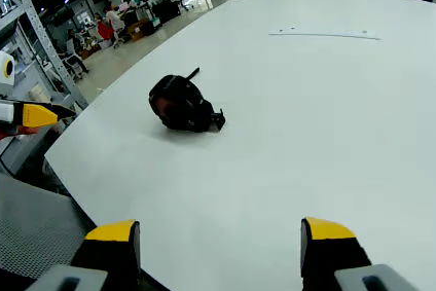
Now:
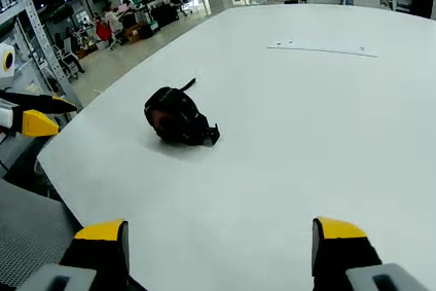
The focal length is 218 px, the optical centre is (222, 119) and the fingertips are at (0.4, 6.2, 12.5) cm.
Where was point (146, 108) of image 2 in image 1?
[150, 97]
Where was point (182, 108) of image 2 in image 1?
[187, 95]
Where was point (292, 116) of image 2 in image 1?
[296, 100]
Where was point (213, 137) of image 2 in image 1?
[219, 122]
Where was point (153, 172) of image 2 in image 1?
[160, 163]
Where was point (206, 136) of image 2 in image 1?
[211, 122]
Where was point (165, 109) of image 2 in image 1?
[169, 97]
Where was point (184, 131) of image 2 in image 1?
[189, 117]
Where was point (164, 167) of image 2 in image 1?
[170, 157]
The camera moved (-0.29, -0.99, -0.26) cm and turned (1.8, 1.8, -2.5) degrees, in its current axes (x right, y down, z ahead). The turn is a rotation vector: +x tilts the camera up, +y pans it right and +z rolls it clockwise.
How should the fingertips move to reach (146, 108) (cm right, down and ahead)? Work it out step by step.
Same point in image 1: (150, 97)
Lens distortion: small
Corrected for the turn = (150, 97) rotated by (-1.8, -1.8, 2.5) degrees = (143, 100)
Parallax in y = 100 - 108 = -8 px, too small to triangulate
Depth by eye ≈ 31.7 cm
Right of the camera ≈ -11.6 cm
Down from the camera ≈ -1.7 cm
From the fingertips = (right, down, depth) - fingertips = (-11.6, -1.7, 31.7) - (0.4, 6.2, 12.5) = (-12.0, -7.9, 19.2) cm
Would the fingertips close on that exact spot? no
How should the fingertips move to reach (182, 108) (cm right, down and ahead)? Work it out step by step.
Same point in image 1: (187, 95)
Lens distortion: small
Corrected for the turn = (187, 95) rotated by (-1.8, -1.8, 2.5) degrees = (181, 100)
Parallax in y = 100 - 108 = -8 px, too small to triangulate
Depth by eye ≈ 30.4 cm
Right of the camera = (x - centre x) * depth / focal length = (182 - 222) * 30.4 / 218 = -5.6 cm
Down from the camera = (y - centre y) * depth / focal length = (108 - 119) * 30.4 / 218 = -1.5 cm
From the fingertips = (right, down, depth) - fingertips = (-5.6, -1.5, 30.4) - (0.4, 6.2, 12.5) = (-6.0, -7.7, 17.9) cm
Would the fingertips close on that exact spot? no
